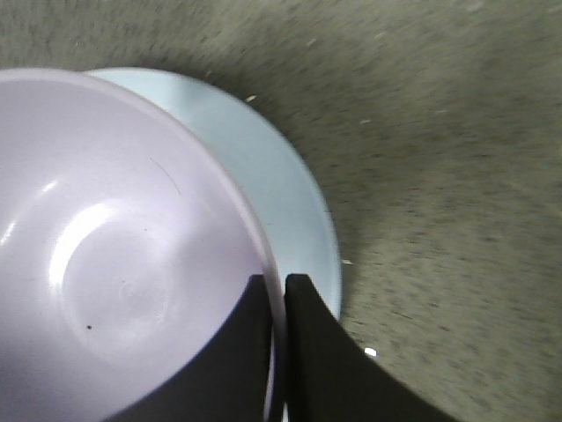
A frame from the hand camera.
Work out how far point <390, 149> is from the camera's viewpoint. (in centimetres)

25.3 cm

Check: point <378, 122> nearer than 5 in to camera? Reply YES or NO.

NO

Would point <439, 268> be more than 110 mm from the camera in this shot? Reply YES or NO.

YES

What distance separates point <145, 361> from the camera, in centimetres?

15.7 cm

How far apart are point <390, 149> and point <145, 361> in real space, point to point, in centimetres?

17.2 cm

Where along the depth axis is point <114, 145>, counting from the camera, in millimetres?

140 mm

